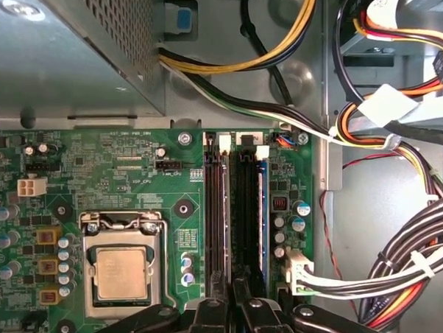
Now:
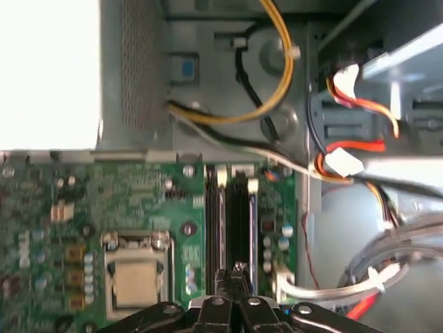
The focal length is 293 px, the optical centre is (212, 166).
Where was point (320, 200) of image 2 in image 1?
[341, 175]
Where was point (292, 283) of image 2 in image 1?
[310, 272]
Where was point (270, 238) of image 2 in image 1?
[283, 218]
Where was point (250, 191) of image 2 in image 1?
[259, 159]
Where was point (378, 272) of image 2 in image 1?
[425, 256]
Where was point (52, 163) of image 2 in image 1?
[22, 129]
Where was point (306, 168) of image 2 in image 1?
[326, 133]
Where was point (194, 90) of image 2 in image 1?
[191, 44]
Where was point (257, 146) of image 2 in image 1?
[266, 109]
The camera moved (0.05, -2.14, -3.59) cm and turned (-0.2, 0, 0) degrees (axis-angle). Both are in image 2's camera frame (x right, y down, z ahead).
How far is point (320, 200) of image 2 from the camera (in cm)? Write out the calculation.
Match in image 1: (341, 175)
Lens distortion: small
Without the rotation = (341, 175) rotated by (0.2, 0, 0) degrees = (341, 174)
Disparity in y = 174 - 200 = -26 px
Pixels from centre = 174 - 166 = 8 px
Depth = (focal length · move down - pixels from centre · move ahead) / disparity = (293 · (-2.14) - 8 · (-3.59)) / (-26) = (-627.02 - (-28.72)) / (-26) = -598.3 / (-26) = 23.0 cm
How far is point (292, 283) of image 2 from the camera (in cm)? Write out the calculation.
Match in image 1: (310, 272)
Lens distortion: small
Without the rotation = (310, 272) rotated by (0.2, 0, 0) degrees = (310, 271)
Disparity in x = 310 - 292 = 18 px
Pixels from centre = 310 - 212 = 98 px
Depth = (focal length · move right - pixels from centre · move ahead) / disparity = (293 · 0.05 - 98 · (-3.59)) / 18 = (14.65 - (-351.82)) / 18 = 366.47 / 18 = 20.4 cm
